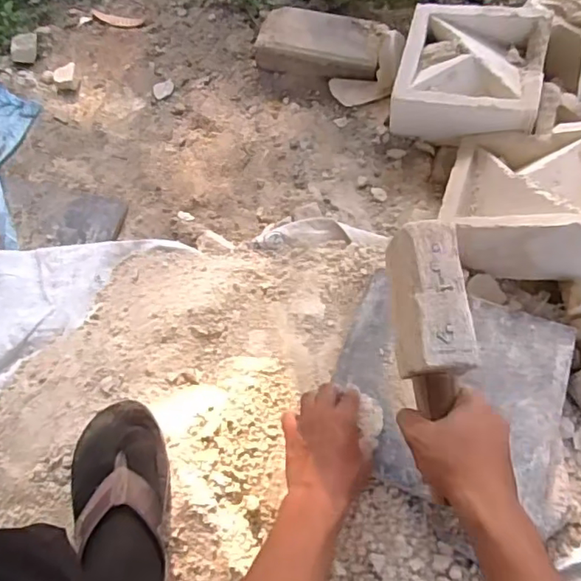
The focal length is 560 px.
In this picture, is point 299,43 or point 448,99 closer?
point 448,99

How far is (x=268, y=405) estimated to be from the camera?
0.646m

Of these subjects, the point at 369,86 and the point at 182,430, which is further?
the point at 369,86

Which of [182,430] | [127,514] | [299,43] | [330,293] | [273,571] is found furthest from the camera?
[299,43]

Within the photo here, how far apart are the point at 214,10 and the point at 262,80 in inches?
8.76

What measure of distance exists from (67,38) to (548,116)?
2.840 feet

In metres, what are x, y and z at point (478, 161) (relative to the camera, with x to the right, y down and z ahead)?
(0.267, -0.185, 0.817)

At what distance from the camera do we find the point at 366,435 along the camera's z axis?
61.5cm

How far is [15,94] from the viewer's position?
0.940 meters

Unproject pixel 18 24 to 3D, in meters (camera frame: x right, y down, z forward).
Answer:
(-0.533, -0.522, 1.033)

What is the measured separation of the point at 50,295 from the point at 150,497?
1.097ft

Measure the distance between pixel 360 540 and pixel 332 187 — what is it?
0.486m

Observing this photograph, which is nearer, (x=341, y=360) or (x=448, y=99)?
(x=341, y=360)

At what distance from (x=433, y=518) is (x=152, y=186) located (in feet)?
1.970

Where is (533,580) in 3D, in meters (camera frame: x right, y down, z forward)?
(0.159, 0.191, 0.400)

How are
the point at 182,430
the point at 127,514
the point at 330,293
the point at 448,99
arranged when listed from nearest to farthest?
the point at 127,514 → the point at 182,430 → the point at 330,293 → the point at 448,99

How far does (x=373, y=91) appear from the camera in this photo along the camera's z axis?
0.924 metres

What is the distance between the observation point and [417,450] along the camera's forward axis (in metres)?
0.498

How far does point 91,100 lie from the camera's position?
957 mm

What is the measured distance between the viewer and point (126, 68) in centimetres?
99.4

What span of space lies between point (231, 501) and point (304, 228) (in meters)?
0.372

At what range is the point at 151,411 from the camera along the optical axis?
25.12 inches

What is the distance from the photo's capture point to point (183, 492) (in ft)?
1.989
